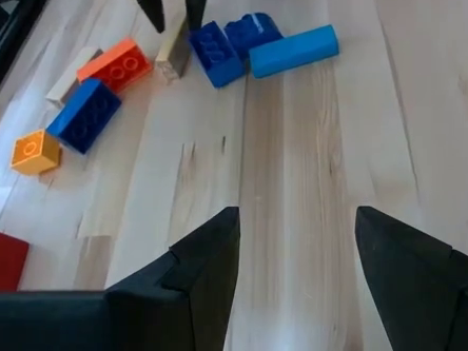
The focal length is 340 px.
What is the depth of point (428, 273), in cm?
6.7
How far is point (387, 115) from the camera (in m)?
0.25
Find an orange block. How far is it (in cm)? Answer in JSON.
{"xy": [120, 65], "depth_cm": 33.5}
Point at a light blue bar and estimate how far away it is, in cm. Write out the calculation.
Position in the image: (303, 49)
Opposite edges: (251, 64), (337, 38)
Span in the image = sqrt((337 - 251)^2 + (64 - 38)^2) = 90 px
Actual span ≈ 7.5 cm
Depth = focal length * actual span / span in the image = 340 * 7.5 / 90 = 28.3 cm
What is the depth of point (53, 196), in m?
0.30
